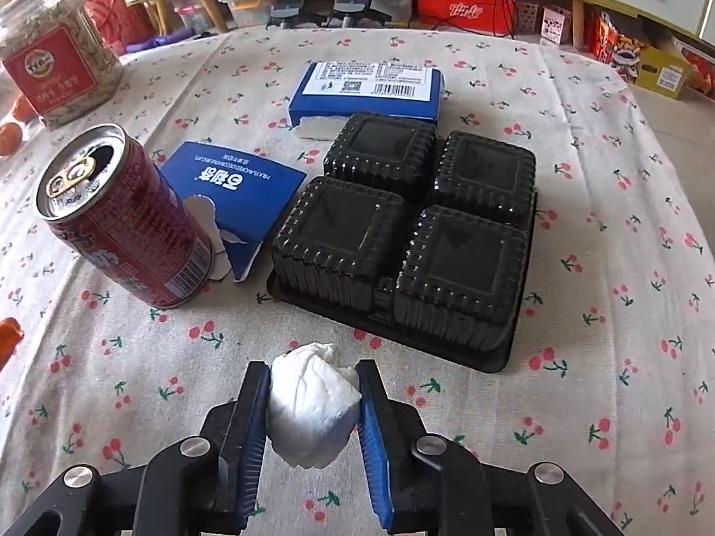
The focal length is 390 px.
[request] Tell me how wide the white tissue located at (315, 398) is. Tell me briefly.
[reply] Somewhere near 0.024 m.
